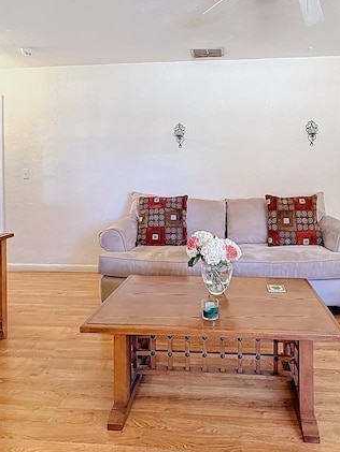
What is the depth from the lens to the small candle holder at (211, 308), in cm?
156.8
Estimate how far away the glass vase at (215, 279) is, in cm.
176.6
